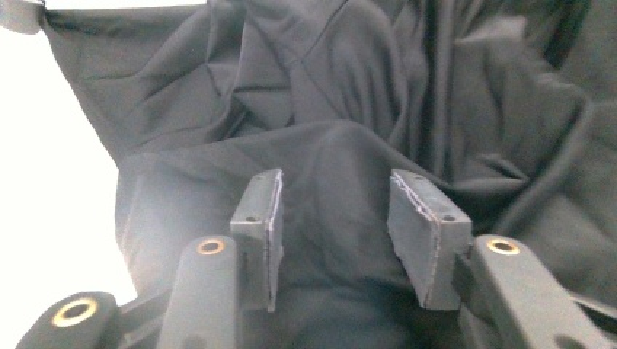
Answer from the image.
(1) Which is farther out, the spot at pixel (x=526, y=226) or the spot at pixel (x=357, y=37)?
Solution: the spot at pixel (x=357, y=37)
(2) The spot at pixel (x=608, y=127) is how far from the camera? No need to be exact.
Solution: about 10 centimeters
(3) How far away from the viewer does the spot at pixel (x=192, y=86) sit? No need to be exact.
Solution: about 16 centimeters
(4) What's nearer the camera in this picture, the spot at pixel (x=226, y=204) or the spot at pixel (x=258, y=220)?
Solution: the spot at pixel (x=258, y=220)
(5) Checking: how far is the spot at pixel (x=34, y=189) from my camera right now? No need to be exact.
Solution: about 15 centimeters
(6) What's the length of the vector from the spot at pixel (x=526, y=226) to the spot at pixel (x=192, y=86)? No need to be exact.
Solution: about 16 centimeters
